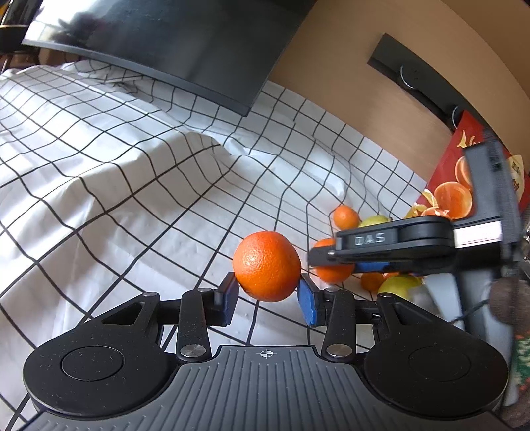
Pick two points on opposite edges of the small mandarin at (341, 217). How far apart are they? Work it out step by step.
Real size ≈ 4.5 cm
Edges: (332, 219), (358, 214)
Size in the image = √((358 - 332)² + (219 - 214)²) = 26 px
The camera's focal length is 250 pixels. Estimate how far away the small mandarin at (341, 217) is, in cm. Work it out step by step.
Distance from the camera = focal length × real size / size in the image = 250 × 4.5 / 26 = 43.3 cm
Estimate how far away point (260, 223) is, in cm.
29.4
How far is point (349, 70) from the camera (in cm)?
41.5
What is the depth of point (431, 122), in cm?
42.3
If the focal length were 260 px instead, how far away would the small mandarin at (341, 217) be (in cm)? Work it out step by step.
Distance from the camera = focal length × real size / size in the image = 260 × 4.5 / 26 = 45.0 cm
